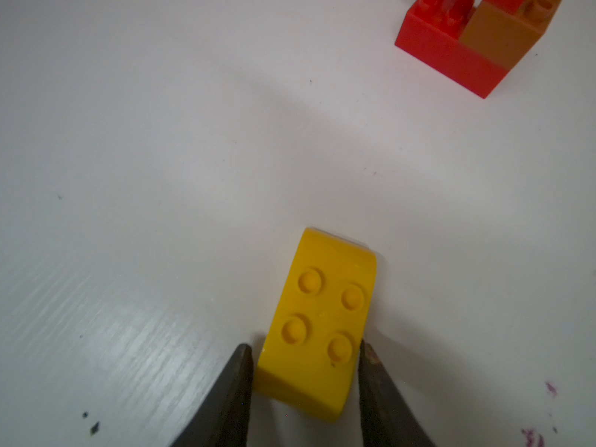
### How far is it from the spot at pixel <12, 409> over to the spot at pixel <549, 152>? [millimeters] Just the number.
272

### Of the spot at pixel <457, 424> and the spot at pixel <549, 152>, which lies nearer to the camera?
spot at pixel <457, 424>

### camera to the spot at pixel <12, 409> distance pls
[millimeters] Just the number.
93

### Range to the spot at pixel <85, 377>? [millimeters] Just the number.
97

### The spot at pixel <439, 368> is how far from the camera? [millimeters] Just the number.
104

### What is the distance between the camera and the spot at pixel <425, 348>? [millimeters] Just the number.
106

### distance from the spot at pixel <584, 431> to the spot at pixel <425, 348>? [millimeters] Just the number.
67

